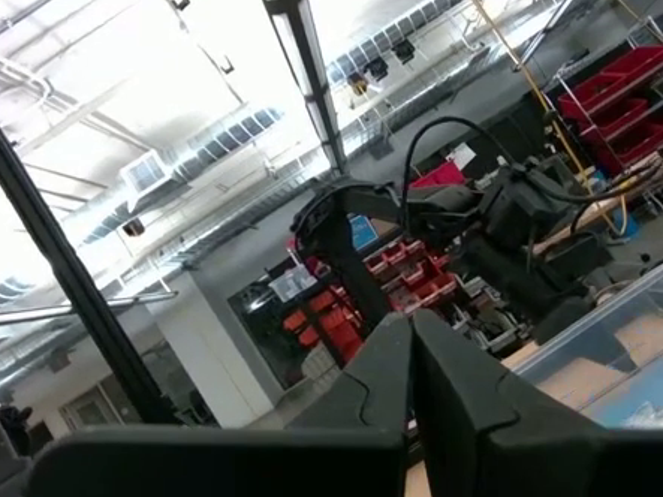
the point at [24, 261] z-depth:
4.1 metres
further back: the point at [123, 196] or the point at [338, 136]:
The point at [338, 136]
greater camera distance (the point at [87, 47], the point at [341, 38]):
The point at [341, 38]
